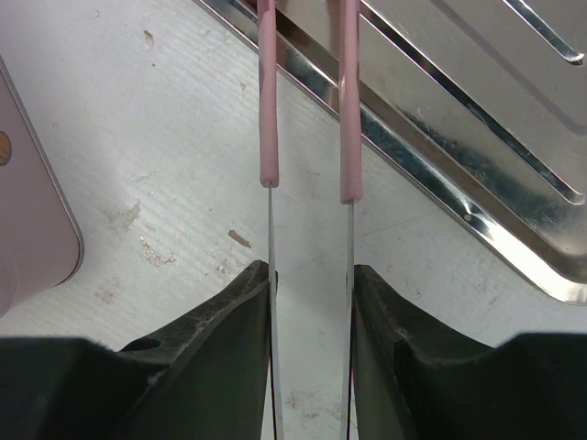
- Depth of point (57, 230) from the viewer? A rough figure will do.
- It's roughly 18 centimeters from the lens.
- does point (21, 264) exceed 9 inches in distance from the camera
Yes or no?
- no
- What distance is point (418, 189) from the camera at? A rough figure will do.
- The camera is 18 centimeters from point (418, 189).
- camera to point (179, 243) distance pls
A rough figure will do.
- Approximately 19 centimeters.
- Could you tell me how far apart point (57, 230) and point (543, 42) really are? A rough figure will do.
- It comes to 23 centimeters.
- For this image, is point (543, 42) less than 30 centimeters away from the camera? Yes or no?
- yes
